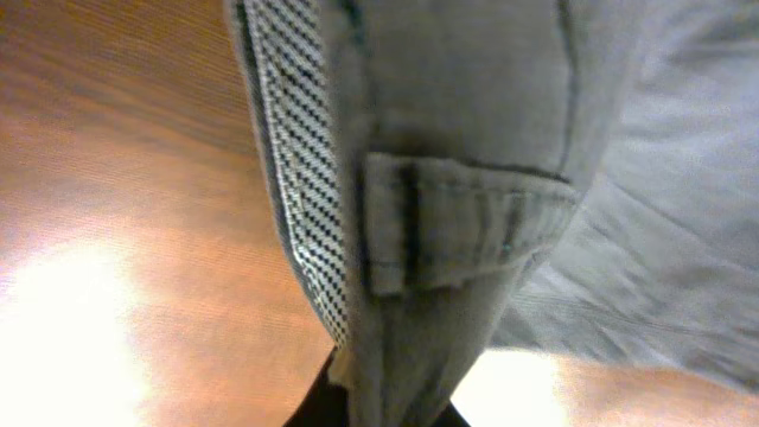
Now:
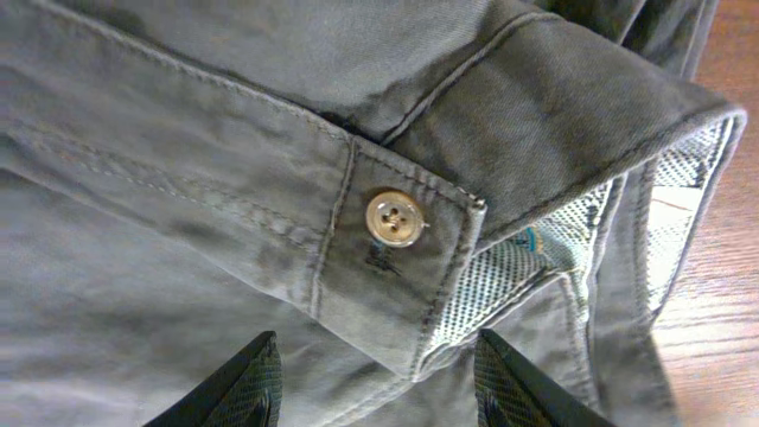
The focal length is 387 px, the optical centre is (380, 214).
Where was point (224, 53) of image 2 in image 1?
out of view
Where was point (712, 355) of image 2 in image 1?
out of view
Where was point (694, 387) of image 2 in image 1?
out of view
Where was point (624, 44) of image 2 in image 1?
out of view
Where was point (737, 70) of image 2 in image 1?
out of view
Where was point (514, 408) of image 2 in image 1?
on the gripper
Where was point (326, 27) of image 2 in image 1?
out of view
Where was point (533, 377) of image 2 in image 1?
on the gripper
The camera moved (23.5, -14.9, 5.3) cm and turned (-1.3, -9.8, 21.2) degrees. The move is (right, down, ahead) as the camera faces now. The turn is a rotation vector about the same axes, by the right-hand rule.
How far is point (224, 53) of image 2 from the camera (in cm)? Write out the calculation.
In image 1: out of view, so can't triangulate
Depth by eye ≈ 8.8 cm
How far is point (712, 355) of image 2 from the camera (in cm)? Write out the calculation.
In image 1: out of view, so can't triangulate
Depth by eye ≈ 20.6 cm
